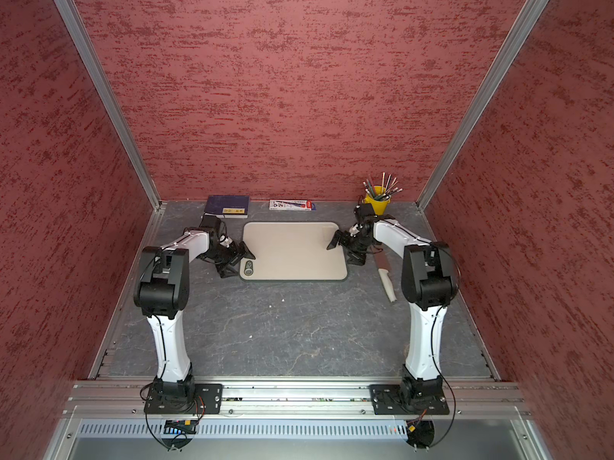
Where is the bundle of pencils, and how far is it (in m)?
(389, 186), 1.106 m
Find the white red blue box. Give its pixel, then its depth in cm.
(282, 204), 120.3 cm
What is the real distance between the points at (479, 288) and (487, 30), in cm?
77.0
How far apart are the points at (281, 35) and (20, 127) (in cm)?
66.9
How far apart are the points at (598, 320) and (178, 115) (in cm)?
122.7
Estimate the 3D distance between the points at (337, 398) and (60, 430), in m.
0.73
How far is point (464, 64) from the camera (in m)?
0.83
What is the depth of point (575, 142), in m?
0.63
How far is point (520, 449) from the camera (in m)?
0.70
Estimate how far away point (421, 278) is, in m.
0.59
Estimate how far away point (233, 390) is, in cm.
77.9
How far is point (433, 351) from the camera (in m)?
0.63
